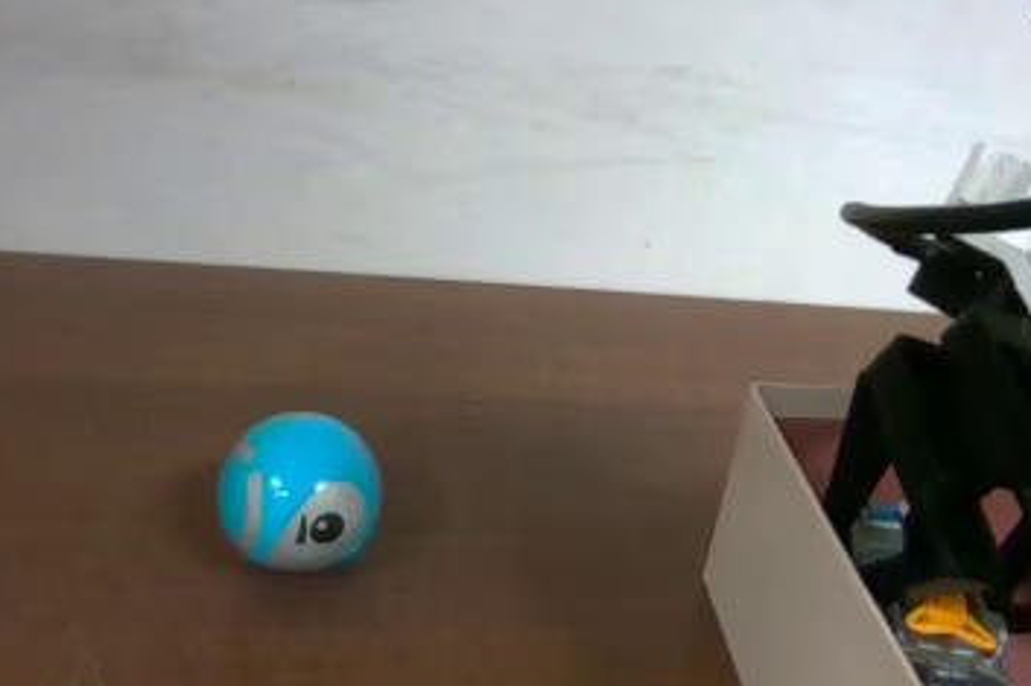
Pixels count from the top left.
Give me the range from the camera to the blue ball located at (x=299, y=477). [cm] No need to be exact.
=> about 33 cm
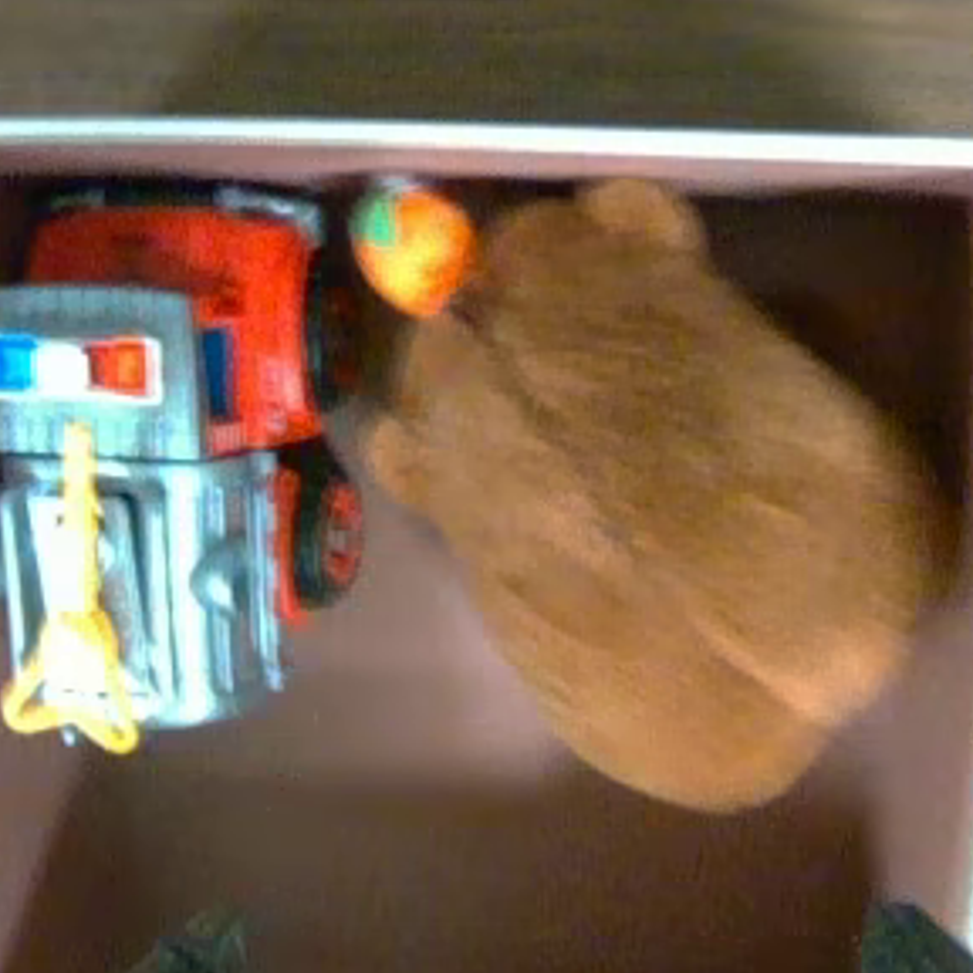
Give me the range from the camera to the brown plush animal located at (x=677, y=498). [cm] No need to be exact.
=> about 17 cm
